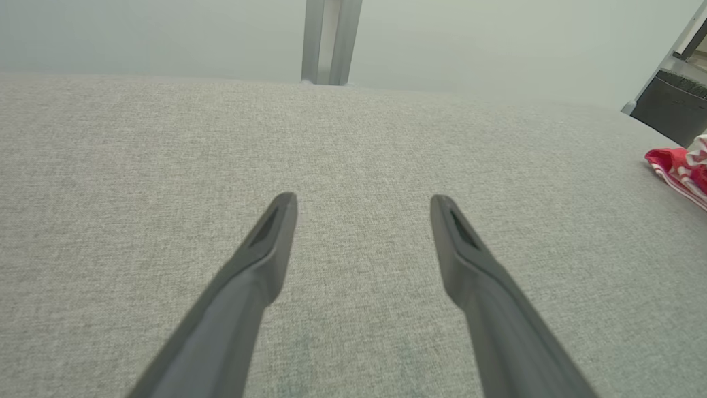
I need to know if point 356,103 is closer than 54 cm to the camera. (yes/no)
yes
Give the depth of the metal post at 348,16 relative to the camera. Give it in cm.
It's roughly 59.5 cm from the lens.
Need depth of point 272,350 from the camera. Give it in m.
Approximately 0.146 m.
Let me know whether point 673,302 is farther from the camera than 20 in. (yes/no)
no
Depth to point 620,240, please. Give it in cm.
24.6 cm from the camera.
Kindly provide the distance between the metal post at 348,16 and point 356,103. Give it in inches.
That's roughly 13.6 in.
